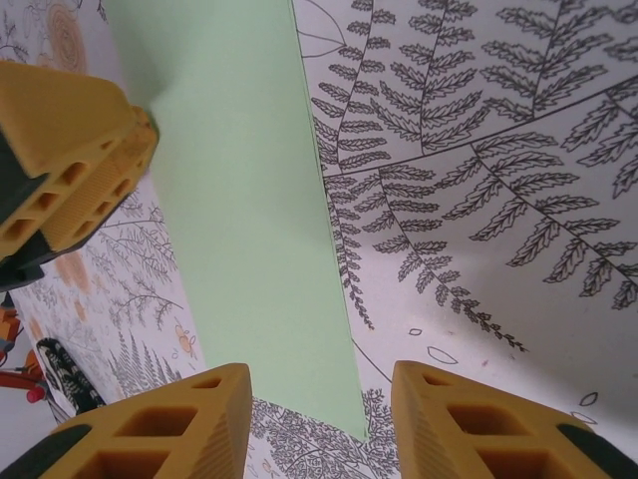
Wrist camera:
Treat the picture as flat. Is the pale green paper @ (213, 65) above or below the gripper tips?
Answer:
Above
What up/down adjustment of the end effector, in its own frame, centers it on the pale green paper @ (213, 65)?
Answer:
6.6cm up
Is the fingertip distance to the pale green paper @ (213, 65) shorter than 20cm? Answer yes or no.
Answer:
Yes
